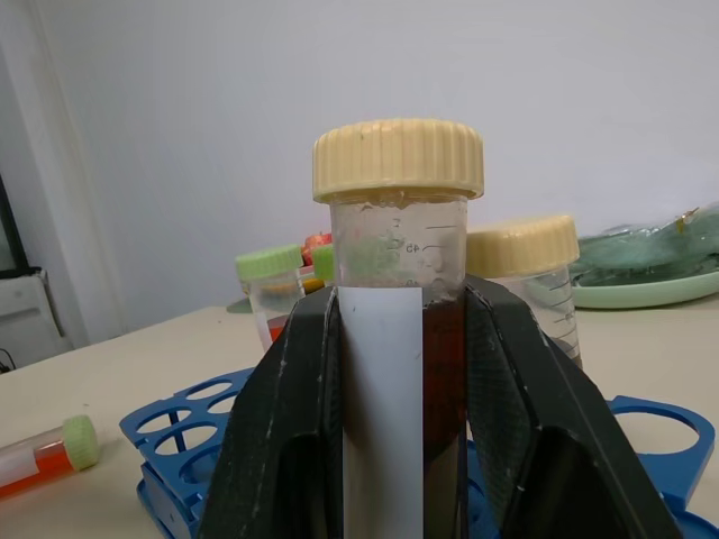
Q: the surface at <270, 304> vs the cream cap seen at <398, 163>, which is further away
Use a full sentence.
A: Of the surface at <270, 304> and the cream cap seen at <398, 163>, the more remote from the camera is the surface at <270, 304>.
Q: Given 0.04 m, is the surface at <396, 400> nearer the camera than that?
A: nope
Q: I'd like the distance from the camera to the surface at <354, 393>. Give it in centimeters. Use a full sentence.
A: The surface at <354, 393> appears at a camera distance of 7.9 cm.
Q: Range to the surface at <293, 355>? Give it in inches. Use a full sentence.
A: The distance from the camera to the surface at <293, 355> is 2.6 in.
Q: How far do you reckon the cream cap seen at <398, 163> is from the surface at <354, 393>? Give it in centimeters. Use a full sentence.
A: The vector from the cream cap seen at <398, 163> to the surface at <354, 393> has a length of 4.1 cm.
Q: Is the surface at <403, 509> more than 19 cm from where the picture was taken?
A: nope
